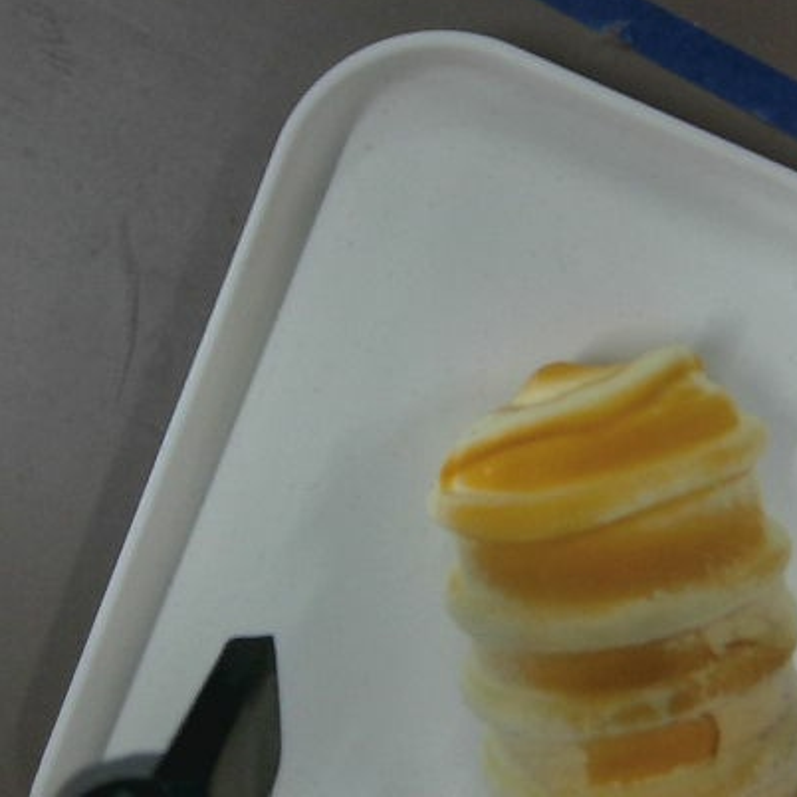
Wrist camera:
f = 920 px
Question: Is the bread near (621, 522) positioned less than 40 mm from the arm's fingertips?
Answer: yes

